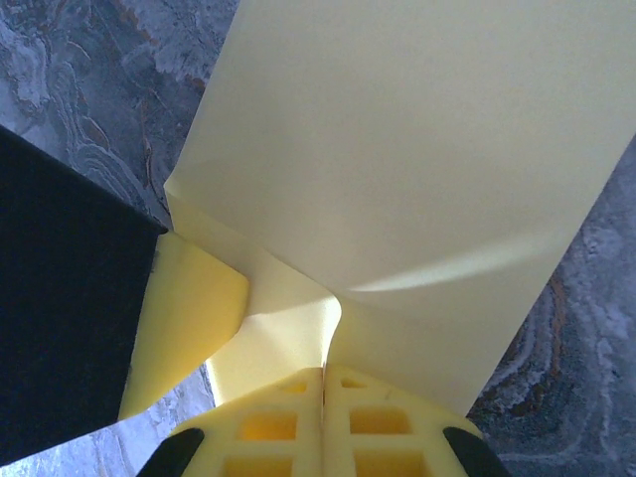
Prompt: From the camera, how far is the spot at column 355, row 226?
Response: 9.3 cm from the camera.

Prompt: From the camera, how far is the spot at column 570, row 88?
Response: 7.6 cm from the camera.

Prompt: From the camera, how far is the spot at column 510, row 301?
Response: 8.0 cm from the camera.

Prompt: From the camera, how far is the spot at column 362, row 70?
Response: 9.3 cm from the camera.

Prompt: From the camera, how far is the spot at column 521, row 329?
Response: 8.0 cm from the camera.

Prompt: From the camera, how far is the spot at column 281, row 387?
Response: 7.9 cm from the camera.

